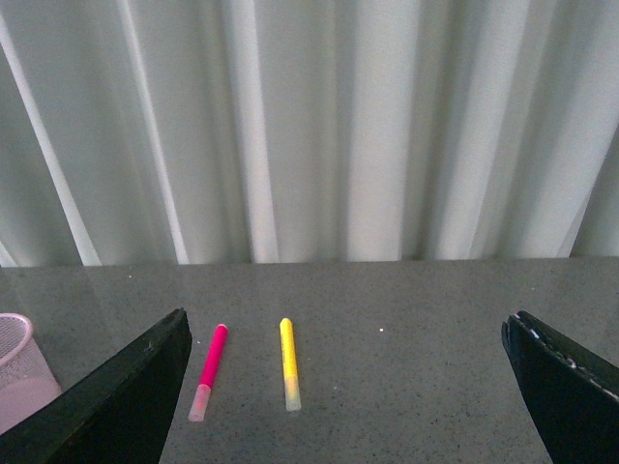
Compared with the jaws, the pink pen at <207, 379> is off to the left.
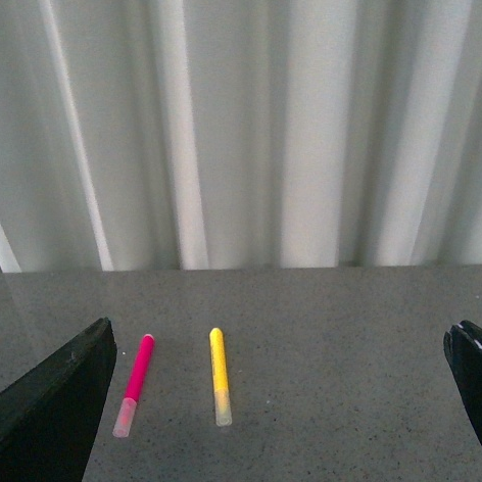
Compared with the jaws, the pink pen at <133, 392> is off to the left.
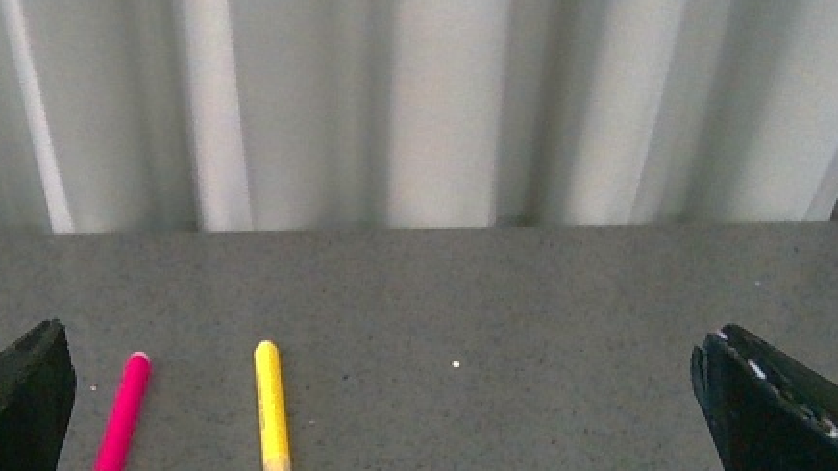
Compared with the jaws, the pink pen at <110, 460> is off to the left.
